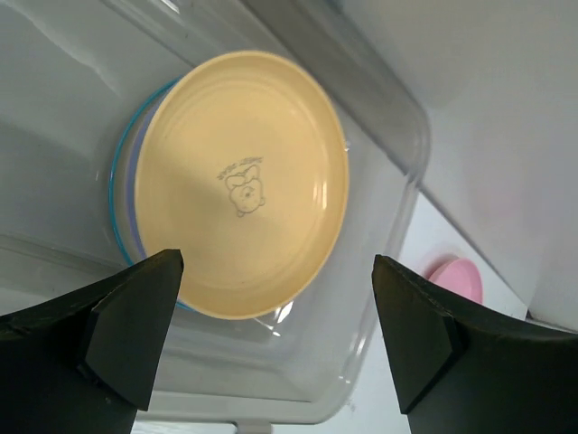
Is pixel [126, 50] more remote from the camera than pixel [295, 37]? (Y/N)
N.
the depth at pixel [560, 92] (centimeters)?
27.2 cm.
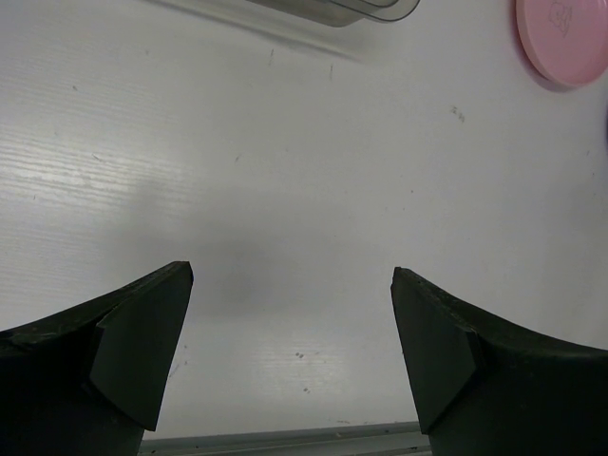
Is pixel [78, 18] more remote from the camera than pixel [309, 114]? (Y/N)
N.
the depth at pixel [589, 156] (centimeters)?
55.3 cm.
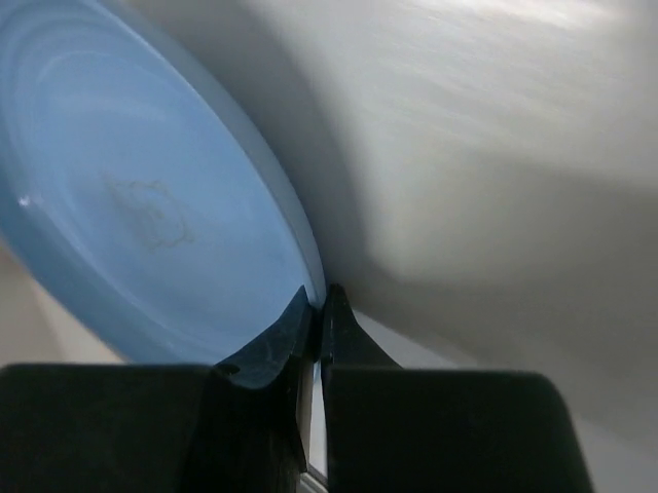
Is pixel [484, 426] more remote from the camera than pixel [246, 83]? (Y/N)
N.
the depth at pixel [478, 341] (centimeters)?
11.5 cm.
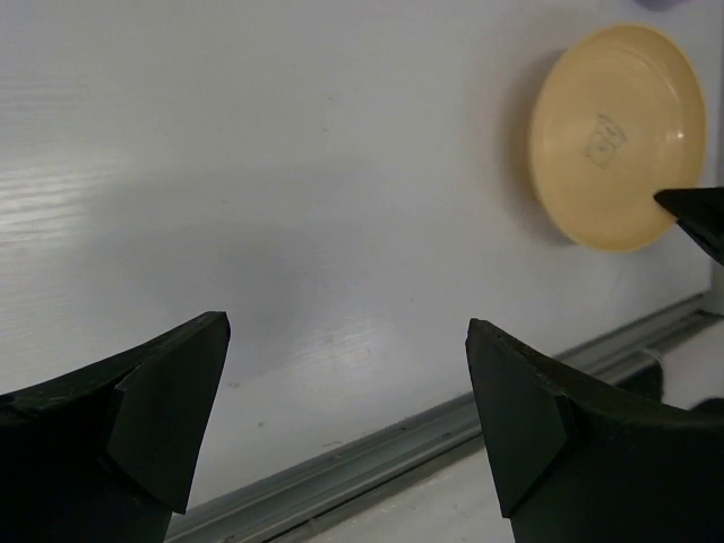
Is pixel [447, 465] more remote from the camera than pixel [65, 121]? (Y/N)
Y.
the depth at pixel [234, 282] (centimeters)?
31.3 cm.
